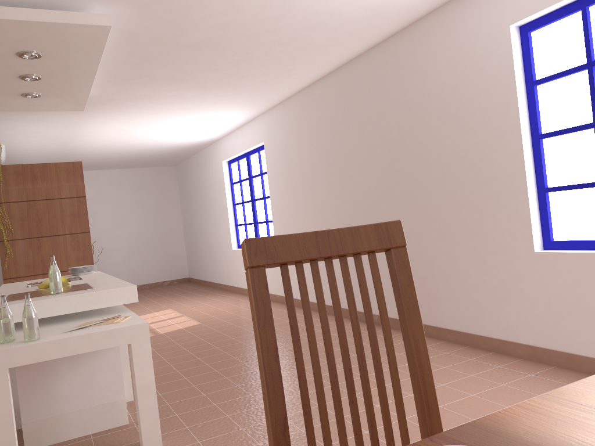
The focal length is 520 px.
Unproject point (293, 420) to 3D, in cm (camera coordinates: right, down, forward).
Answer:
(-2, 107, 279)

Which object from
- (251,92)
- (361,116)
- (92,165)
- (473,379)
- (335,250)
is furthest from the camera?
(92,165)

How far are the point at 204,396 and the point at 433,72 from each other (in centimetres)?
284

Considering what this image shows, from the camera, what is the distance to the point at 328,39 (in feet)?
13.6

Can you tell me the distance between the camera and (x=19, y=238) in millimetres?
5475

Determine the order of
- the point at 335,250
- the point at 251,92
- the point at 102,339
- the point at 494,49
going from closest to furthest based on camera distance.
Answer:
the point at 335,250 < the point at 102,339 < the point at 494,49 < the point at 251,92

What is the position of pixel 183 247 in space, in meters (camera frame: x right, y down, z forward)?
(-2.44, 0.51, 10.99)

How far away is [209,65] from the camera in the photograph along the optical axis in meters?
4.49

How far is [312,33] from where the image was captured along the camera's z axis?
13.1 feet

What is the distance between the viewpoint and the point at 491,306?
3613mm

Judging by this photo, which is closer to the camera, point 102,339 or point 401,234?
point 401,234

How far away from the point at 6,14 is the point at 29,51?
0.51m

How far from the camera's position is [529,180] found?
325 centimetres

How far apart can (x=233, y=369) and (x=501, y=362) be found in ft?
6.27

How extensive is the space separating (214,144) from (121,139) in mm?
1673

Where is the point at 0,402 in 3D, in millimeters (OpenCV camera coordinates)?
(-1344, 815, 2334)

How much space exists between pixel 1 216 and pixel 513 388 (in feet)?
16.5

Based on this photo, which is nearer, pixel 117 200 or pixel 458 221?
pixel 458 221

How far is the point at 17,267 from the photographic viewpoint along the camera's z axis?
5457 mm

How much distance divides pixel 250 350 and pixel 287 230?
88.2 inches

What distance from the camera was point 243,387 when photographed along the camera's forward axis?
3472 millimetres

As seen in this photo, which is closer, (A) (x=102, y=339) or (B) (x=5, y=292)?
(A) (x=102, y=339)

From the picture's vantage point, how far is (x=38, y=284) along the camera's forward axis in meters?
4.24
